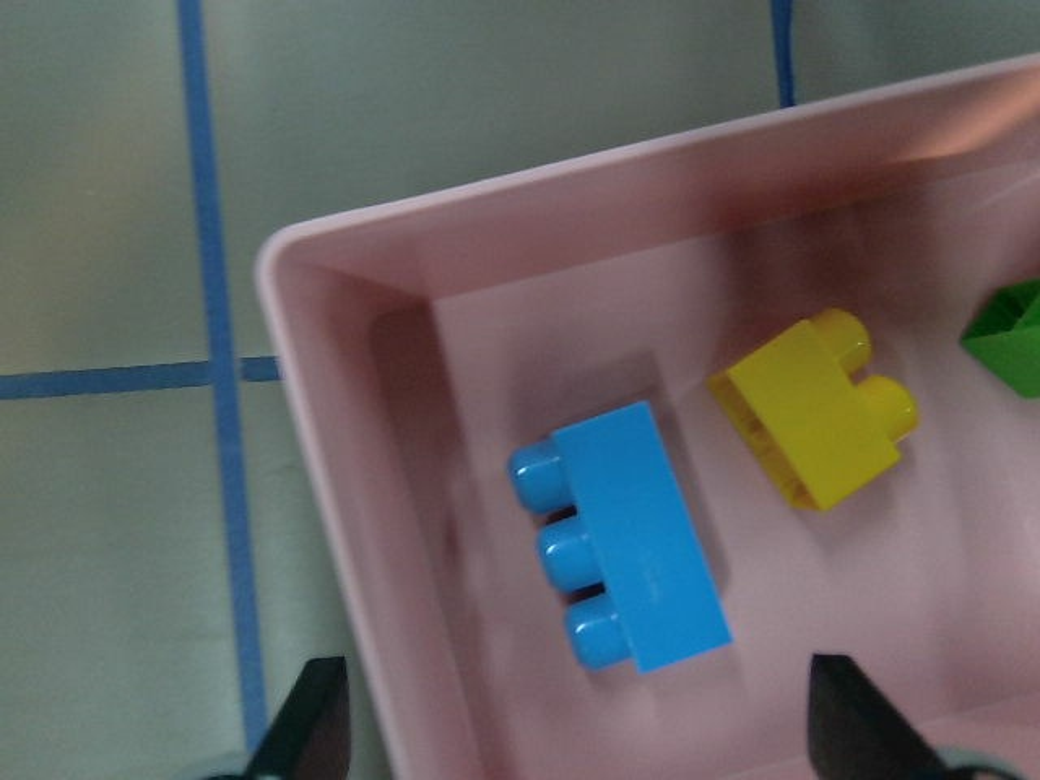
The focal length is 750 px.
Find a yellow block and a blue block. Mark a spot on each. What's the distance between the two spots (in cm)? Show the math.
Yellow block: at (814, 411), depth ≈ 28.0 cm
Blue block: at (636, 559), depth ≈ 27.8 cm
Gap in the image plane ≈ 8.6 cm
Depth gap = 28.0 - 27.8 = 0.2 cm
Straight-line distance = sqrt(gap in the image plane^2 + depth gap^2) = sqrt(8.6^2 + 0.2^2) = 8.6 cm
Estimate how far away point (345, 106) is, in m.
0.313
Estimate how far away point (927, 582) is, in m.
0.315
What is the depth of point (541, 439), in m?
0.310
